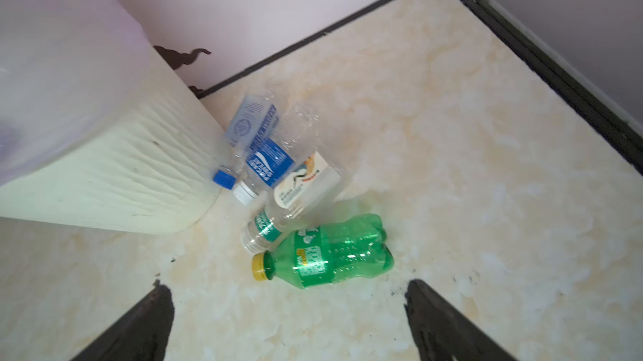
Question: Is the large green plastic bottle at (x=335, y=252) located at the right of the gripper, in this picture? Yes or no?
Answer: yes

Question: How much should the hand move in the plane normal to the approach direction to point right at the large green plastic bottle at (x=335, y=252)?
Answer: right 52 mm, then down 111 mm

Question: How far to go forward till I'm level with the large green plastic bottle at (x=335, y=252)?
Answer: 123 mm

